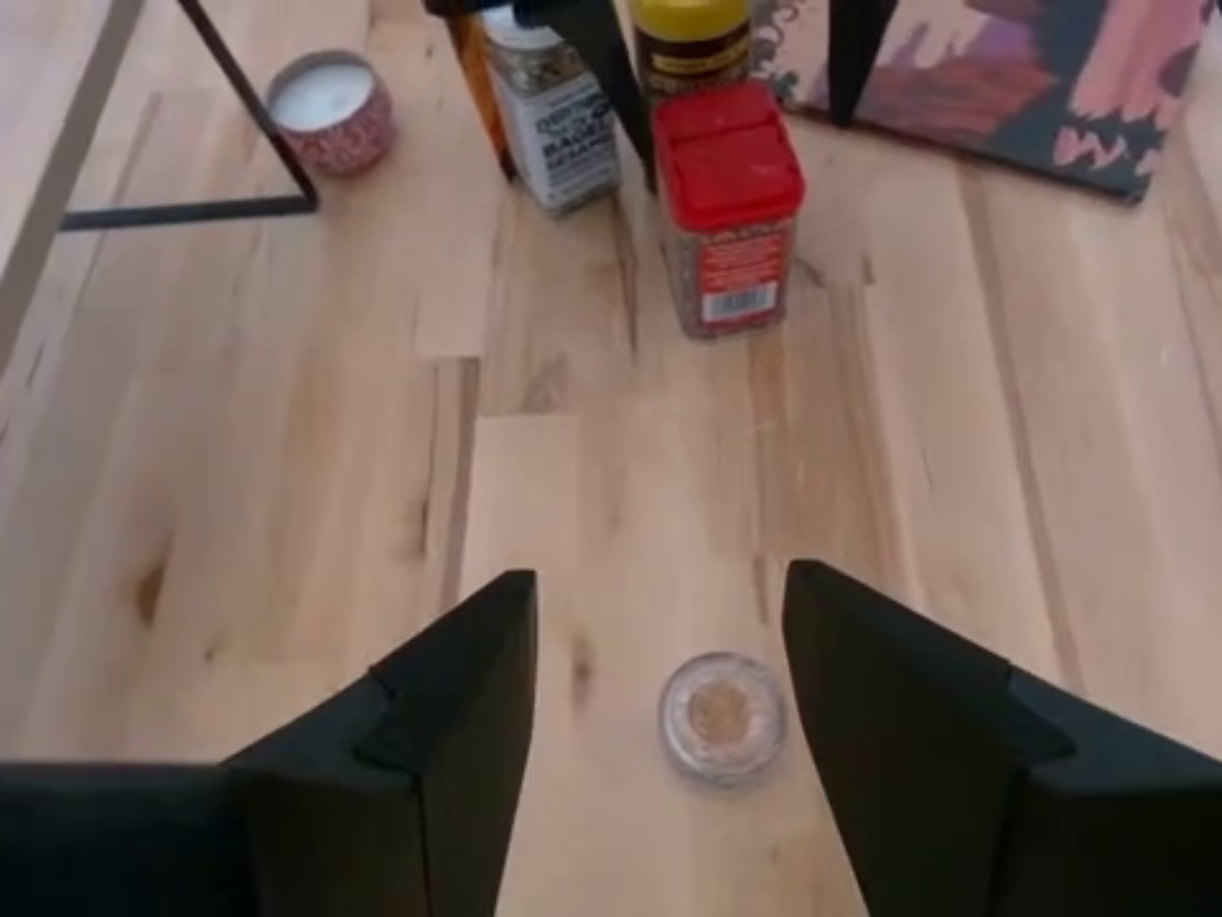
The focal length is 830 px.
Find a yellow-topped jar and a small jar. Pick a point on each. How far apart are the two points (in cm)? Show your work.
Yellow-topped jar: at (714, 49), depth ≈ 31.8 cm
Small jar: at (729, 166), depth ≈ 30.1 cm
Offset across the image ≈ 5.2 cm
Depth offset = 31.8 - 30.1 = 1.7 cm
Straight-line distance = √(offset across the image² + depth offset²) = √(5.2² + 1.7²) = 5.5 cm
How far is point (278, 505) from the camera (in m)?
0.358
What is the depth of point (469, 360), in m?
0.377
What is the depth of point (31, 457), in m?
0.386
